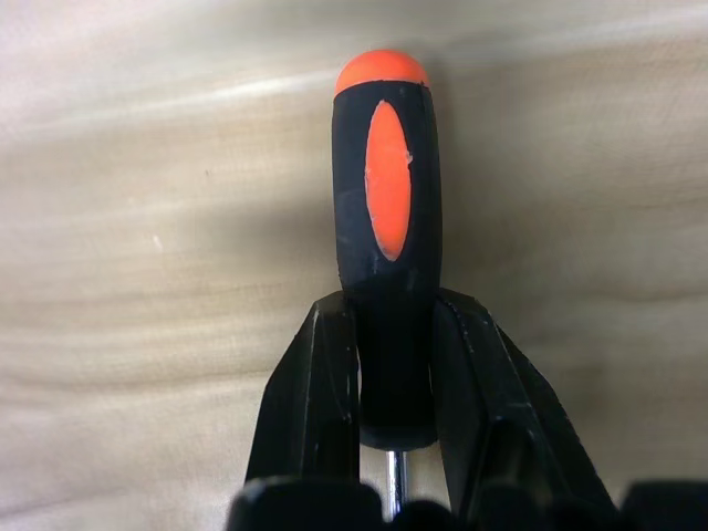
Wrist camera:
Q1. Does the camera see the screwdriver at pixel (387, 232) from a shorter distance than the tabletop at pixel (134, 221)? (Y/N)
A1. Y

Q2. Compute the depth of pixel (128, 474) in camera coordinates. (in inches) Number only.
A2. 4.9

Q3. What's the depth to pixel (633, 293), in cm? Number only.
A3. 10.9

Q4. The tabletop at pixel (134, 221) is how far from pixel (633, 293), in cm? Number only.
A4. 13.4

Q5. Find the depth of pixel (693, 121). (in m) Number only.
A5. 0.105

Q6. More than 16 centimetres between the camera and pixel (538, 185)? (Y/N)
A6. N

